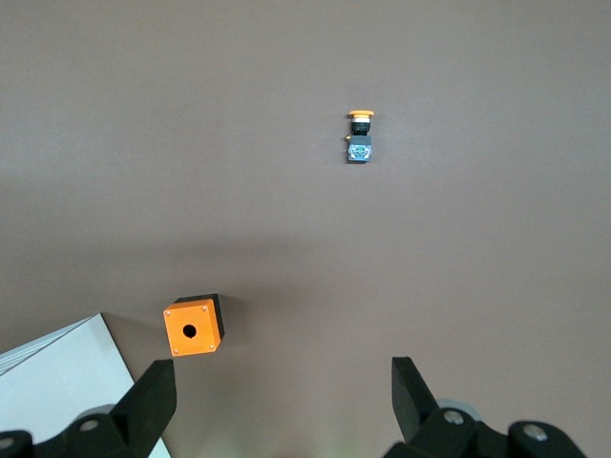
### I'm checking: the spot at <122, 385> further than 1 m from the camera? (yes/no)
no

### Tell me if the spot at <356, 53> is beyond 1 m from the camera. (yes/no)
no

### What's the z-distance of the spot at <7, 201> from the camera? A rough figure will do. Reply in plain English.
The distance from the camera to the spot at <7, 201> comes out to 0.62 m.

